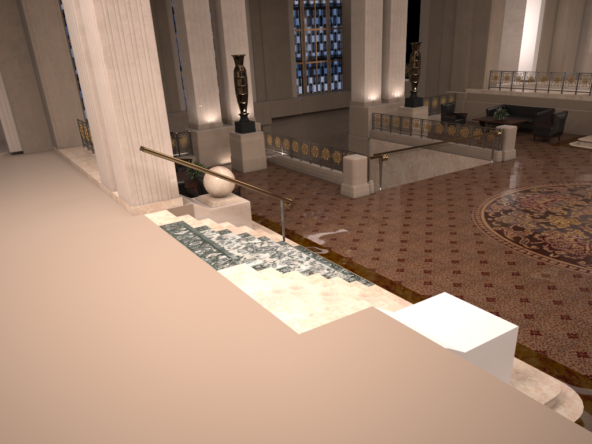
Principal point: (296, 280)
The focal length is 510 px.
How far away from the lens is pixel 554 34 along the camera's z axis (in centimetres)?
2028

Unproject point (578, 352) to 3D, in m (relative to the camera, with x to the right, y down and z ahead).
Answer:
(2.94, 0.75, 5.31)

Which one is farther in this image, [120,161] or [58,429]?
[120,161]

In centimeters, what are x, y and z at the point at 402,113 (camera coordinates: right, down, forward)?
(335, -526, 1601)

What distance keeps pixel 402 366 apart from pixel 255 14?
20.4 meters

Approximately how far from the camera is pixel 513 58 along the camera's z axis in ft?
74.8

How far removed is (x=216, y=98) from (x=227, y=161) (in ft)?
5.52

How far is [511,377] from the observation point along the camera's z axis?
15.5 ft

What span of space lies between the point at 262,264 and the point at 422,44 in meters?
17.8

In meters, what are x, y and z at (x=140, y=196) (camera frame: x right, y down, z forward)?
(-2.17, -1.17, 7.09)

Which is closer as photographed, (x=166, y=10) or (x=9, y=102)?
(x=9, y=102)

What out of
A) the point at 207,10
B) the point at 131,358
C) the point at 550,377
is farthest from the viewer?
the point at 207,10

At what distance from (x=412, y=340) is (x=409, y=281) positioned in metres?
3.19

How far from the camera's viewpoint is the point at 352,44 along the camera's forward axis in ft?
53.3

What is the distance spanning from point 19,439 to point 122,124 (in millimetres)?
4666

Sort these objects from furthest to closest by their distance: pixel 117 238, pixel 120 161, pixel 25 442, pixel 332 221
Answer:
pixel 332 221 > pixel 120 161 > pixel 117 238 > pixel 25 442

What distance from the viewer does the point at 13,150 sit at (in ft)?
38.3

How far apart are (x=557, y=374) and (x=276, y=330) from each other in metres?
2.90

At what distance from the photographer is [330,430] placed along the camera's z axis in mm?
3055

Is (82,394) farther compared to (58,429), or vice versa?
(82,394)

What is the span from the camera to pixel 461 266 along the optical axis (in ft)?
24.2

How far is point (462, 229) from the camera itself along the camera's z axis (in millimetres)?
8703

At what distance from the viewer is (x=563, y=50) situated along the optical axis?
20142mm
